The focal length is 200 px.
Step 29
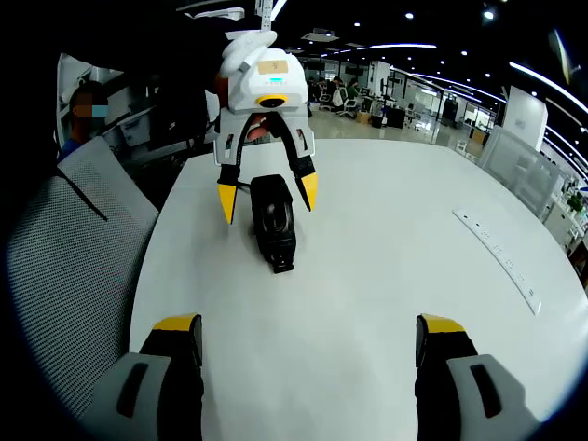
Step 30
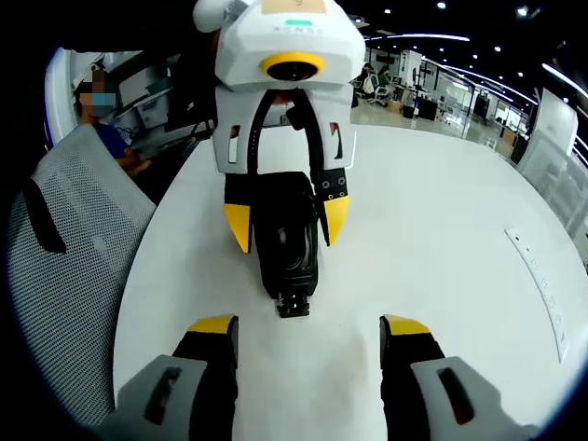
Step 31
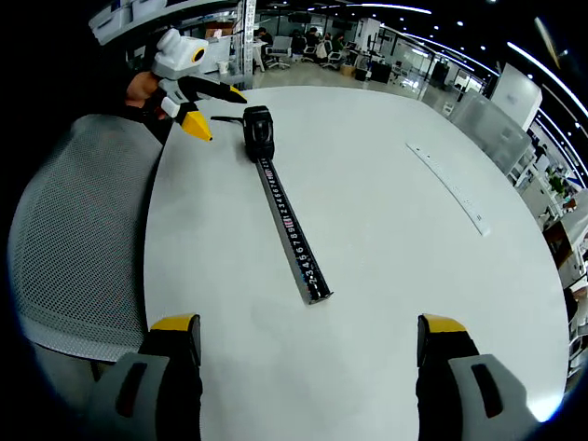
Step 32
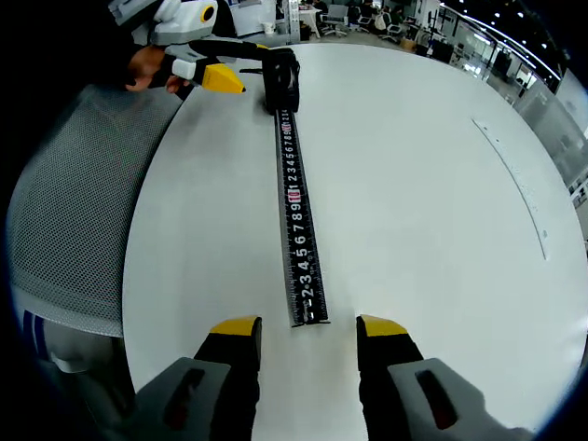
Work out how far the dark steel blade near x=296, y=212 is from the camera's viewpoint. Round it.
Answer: about 6 in
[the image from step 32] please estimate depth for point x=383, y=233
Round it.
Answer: about 6 in
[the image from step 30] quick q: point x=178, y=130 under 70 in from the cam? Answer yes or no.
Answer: yes
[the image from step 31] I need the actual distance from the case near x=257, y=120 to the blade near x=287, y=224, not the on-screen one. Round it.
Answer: about 7 in
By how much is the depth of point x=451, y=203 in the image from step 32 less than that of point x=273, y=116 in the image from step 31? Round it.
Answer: 11 in
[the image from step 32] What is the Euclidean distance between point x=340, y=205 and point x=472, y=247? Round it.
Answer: about 6 in
